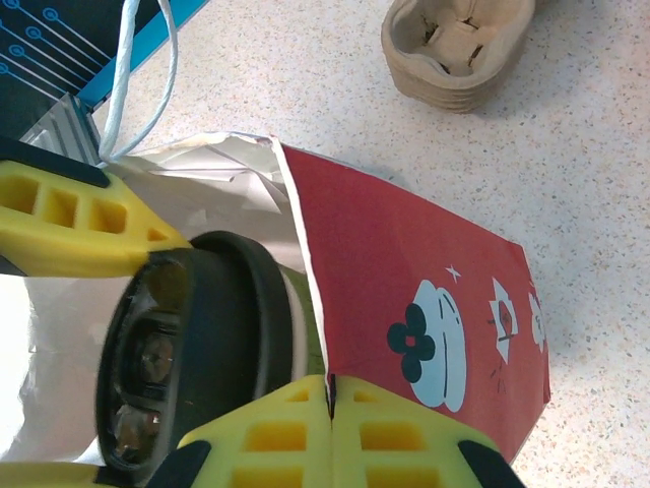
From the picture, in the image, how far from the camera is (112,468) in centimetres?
11.6

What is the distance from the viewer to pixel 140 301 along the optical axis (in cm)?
12.8

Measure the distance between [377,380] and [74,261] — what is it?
0.099 m

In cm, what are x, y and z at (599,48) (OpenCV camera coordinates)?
(24.8, -18.1, 35.7)

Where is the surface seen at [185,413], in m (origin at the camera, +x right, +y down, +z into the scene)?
(-0.033, 0.039, 0.093)

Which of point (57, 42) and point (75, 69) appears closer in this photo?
point (57, 42)

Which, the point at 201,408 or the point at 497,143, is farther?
the point at 497,143

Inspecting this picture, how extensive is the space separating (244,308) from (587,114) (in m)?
0.377

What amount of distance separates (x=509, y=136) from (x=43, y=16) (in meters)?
0.627

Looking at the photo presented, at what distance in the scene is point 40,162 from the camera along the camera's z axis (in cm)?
11.3

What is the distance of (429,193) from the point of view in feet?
1.274

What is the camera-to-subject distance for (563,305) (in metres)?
0.327

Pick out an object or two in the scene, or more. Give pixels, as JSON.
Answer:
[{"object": "bag", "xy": [405, 275]}]

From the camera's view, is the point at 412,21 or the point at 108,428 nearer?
the point at 108,428

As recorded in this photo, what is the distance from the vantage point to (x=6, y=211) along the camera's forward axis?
10.7cm

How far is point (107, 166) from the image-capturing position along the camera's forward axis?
0.128m

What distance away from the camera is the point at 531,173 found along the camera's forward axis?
35.7 cm

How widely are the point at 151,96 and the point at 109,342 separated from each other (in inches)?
20.89
